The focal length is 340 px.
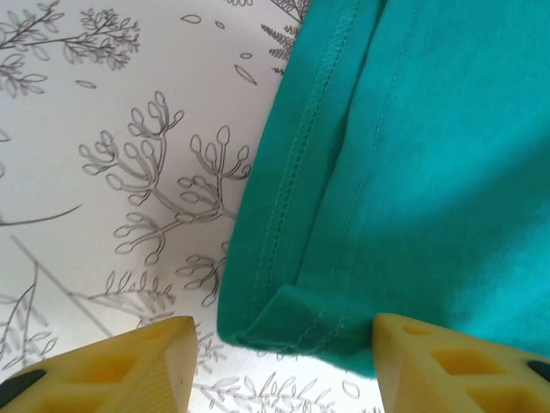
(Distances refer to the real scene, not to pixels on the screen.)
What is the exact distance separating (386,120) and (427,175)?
2.4 centimetres

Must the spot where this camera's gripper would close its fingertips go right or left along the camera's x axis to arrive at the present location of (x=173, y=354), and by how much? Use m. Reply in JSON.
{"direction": "left", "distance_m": 0.025}

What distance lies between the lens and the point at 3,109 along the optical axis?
100 mm

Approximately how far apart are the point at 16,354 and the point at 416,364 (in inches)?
4.68

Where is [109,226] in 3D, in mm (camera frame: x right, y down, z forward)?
(-54, 6, 107)

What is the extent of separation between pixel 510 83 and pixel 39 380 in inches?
6.31

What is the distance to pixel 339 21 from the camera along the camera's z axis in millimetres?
113

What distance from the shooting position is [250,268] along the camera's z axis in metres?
0.11

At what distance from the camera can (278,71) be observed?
0.11 metres

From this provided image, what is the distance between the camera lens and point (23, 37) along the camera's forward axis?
99 mm

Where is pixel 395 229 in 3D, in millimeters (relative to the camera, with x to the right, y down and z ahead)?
(41, 8, 117)

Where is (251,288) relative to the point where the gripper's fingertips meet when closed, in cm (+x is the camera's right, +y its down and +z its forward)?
(-1.1, -0.8, 1.7)

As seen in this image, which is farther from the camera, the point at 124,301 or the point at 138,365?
the point at 124,301

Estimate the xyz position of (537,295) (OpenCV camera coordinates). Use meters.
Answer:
(0.096, 0.033, 0.122)

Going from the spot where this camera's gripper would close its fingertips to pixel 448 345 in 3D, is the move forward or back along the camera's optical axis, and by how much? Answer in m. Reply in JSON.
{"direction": "back", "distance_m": 0.022}

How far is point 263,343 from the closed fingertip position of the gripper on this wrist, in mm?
16

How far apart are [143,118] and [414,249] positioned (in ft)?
0.33

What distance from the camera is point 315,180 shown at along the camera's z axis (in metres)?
0.11

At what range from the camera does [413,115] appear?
0.385 ft

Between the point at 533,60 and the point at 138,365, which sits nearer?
the point at 138,365

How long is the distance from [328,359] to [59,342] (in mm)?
87

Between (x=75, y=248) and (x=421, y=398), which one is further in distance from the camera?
(x=75, y=248)

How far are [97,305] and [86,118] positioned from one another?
2.36 inches

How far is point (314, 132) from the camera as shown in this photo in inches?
4.44

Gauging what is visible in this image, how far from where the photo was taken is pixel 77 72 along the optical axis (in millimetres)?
102
